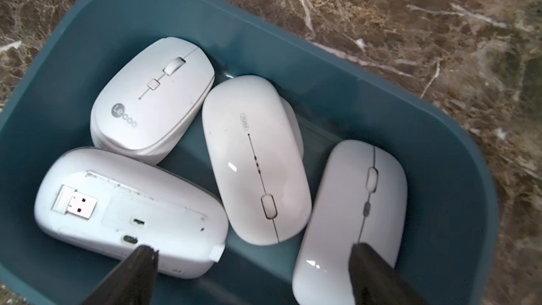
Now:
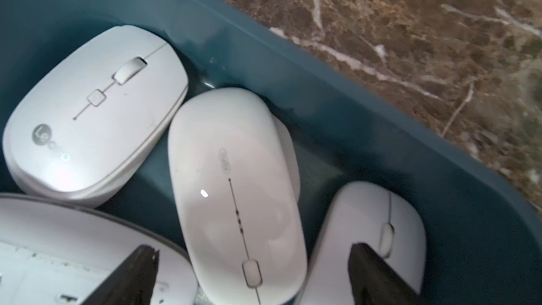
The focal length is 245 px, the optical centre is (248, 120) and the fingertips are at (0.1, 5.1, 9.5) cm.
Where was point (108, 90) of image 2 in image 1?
[160, 79]
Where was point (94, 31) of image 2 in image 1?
[148, 42]
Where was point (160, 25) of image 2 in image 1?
[194, 35]
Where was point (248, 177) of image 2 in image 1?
[263, 133]
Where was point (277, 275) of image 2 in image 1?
[289, 210]
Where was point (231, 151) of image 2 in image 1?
[249, 115]
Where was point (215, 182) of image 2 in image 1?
[238, 137]
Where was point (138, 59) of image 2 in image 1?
[179, 58]
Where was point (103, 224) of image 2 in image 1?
[160, 173]
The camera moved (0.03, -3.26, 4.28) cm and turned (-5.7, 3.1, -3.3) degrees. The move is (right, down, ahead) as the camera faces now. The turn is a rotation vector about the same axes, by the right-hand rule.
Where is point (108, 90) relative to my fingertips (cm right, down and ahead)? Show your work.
In image 1: (160, 79)
Lens distortion: small
With the camera's turn undone = (160, 79) rotated by (5.7, -3.1, 3.3) degrees = (146, 47)
Disparity in y = 47 - 90 = -43 px
Pixels from centre = 47 - 120 = -73 px
Depth = (focal length * move down - pixels from centre * move ahead) / disparity = (245 * (-3.26) - (-73) * 4.28) / (-43) = (-798.7 - (-312.44)) / (-43) = -486.26 / (-43) = 11.3 cm
Right of the camera = (x - centre x) * depth / focal length = (108 - 248) * 11.3 / 245 = -6.5 cm
Down from the camera = (y - centre y) * depth / focal length = (90 - 120) * 11.3 / 245 = -1.4 cm
From the fingertips = (right, down, depth) - fingertips = (-6.5, -1.4, 11.3) - (0.1, 5.1, 9.5) = (-6.6, -6.5, 1.8) cm
If I closed now, would that point be between the fingertips? no
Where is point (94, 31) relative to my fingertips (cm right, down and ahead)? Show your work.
In image 1: (148, 42)
Lens distortion: small
With the camera's turn undone = (148, 42) rotated by (5.7, -3.1, 3.3) degrees = (134, 5)
Disparity in x = 134 - 94 = 40 px
Pixels from centre = 134 - 248 = -114 px
Depth = (focal length * move right - pixels from centre * move ahead) / disparity = (245 * 0.03 - (-114) * 4.28) / 40 = (7.35 - (-487.92)) / 40 = 495.27 / 40 = 12.4 cm
Right of the camera ~ -7.8 cm
Down from the camera ~ -4.2 cm
From the fingertips = (right, down, depth) - fingertips = (-7.8, -4.2, 12.4) - (0.1, 5.1, 9.5) = (-7.9, -9.3, 2.9) cm
If I closed now, would that point be between the fingertips? no
